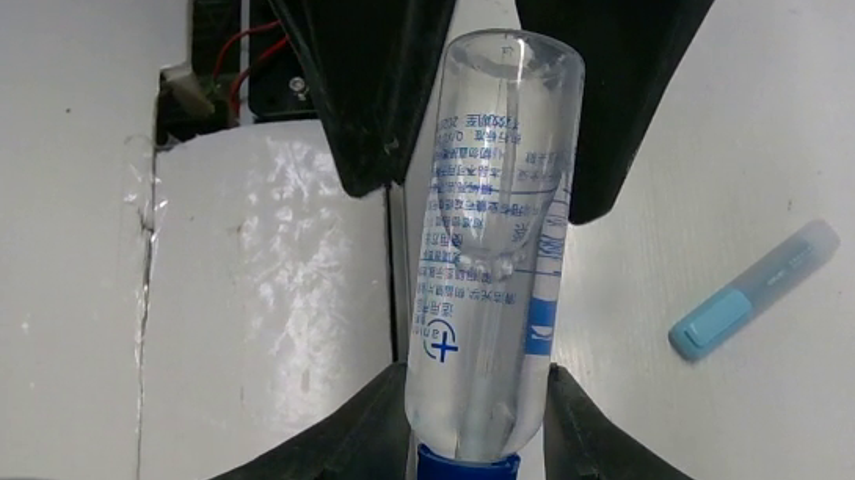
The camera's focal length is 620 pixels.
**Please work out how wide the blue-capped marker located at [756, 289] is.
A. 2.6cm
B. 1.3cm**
A. 2.6cm

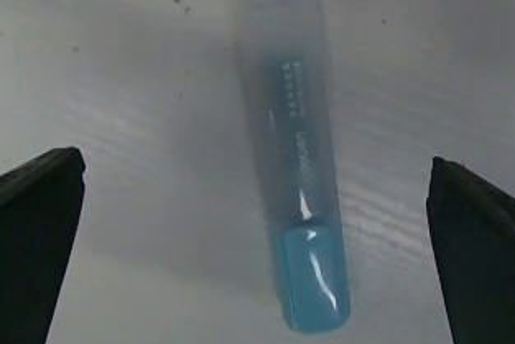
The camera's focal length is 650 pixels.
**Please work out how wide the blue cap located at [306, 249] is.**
2.3cm

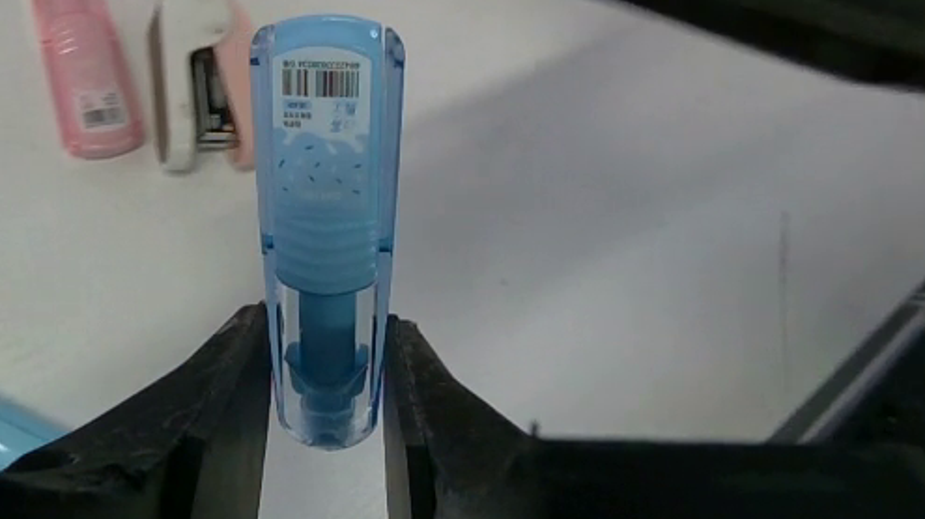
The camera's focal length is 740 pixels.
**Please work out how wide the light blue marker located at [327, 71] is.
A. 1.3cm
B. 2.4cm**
B. 2.4cm

